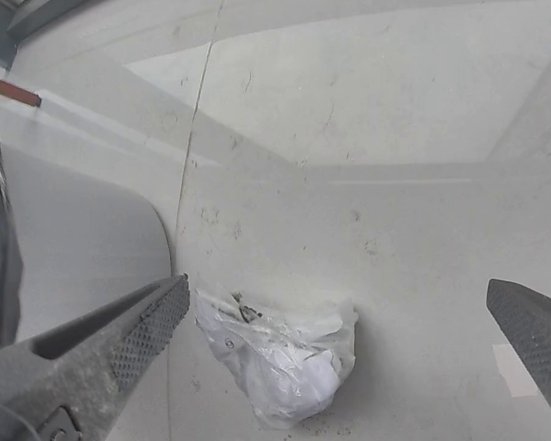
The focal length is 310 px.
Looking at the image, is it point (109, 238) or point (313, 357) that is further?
point (109, 238)

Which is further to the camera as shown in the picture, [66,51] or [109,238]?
[66,51]

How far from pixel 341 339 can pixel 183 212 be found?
205 mm

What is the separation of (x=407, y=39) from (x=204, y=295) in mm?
274

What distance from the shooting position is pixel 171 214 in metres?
0.338

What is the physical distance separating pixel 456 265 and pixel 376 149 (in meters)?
0.111

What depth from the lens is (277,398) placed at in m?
0.205

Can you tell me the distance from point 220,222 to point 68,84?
1.462 feet

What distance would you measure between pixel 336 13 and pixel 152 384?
443mm

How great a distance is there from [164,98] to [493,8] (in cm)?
37.8

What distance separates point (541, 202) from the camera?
0.182m

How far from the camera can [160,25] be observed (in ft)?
1.291

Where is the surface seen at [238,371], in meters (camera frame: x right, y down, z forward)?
(-0.031, 0.117, 0.245)

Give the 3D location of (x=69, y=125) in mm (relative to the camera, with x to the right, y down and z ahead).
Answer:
(-347, -135, 469)

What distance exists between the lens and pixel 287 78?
287mm

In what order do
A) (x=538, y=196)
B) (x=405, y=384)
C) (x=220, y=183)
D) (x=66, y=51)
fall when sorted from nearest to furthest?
(x=538, y=196) → (x=405, y=384) → (x=220, y=183) → (x=66, y=51)

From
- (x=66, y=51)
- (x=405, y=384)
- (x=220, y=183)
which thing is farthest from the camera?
(x=66, y=51)

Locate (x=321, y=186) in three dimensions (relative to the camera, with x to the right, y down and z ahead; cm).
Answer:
(3.8, -2.8, 26.4)

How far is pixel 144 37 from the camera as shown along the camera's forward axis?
1.332ft

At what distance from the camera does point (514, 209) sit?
0.192 m

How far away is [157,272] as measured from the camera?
303 millimetres

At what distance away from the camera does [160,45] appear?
15.15 inches

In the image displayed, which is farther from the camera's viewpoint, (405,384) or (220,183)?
(220,183)
